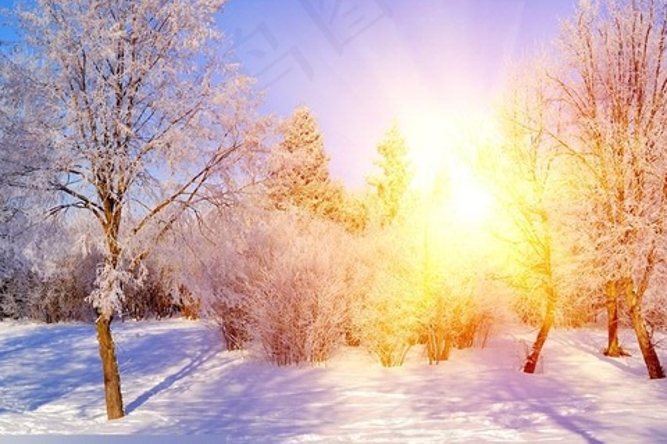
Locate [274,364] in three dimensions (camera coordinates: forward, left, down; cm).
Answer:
(1460, 141, 336)

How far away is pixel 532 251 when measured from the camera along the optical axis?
14.7 meters

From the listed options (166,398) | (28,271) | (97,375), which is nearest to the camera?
(166,398)

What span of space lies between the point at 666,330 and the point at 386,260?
8009 millimetres

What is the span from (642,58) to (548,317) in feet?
18.1

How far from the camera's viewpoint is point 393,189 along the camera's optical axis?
36470 millimetres

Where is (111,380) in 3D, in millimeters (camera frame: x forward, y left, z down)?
(10658, 3882, 2775)

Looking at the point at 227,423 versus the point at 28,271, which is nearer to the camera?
the point at 227,423

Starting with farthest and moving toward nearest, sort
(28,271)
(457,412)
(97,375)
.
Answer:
(28,271) > (97,375) > (457,412)

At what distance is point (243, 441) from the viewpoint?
28.8ft

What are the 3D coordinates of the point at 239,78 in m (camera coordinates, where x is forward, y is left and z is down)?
(10.72, 1.68, -2.58)

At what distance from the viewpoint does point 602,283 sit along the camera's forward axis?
1295 cm

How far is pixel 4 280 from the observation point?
87.6 ft

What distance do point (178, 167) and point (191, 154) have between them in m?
0.34

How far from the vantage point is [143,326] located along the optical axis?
2314 centimetres

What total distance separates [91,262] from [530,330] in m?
18.3

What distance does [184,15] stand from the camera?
33.9 feet

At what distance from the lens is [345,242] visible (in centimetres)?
1686

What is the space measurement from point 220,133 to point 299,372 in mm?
5728

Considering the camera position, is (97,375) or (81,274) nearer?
(97,375)

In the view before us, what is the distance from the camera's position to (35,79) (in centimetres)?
978

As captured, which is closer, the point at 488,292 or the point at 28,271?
the point at 488,292

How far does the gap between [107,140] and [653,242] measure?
390 inches
